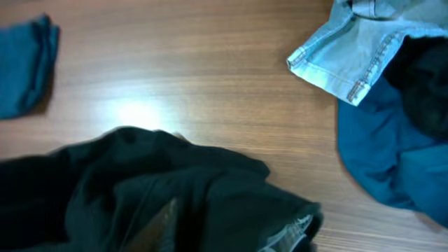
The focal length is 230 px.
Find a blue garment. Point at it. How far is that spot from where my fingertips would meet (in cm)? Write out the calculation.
Where the fingertips would meet: at (221, 208), depth ~ 9.5 cm
Blue garment: at (29, 39), depth ~ 54.3 cm
Ahead = object depth - fingertip depth = 54.3 - 9.5 = 44.8 cm
Right of the fingertips ~ -46.5 cm
Down from the fingertips ~ -24.2 cm
Distance = sqrt(ahead**2 + right**2 + down**2) = sqrt(44.8**2 + (-46.5)**2 + (-24.2)**2) = 69.0 cm
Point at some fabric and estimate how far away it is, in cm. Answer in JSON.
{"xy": [341, 60], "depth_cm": 39.1}
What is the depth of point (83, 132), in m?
0.516
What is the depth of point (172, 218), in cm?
7.6
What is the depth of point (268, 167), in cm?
41.2
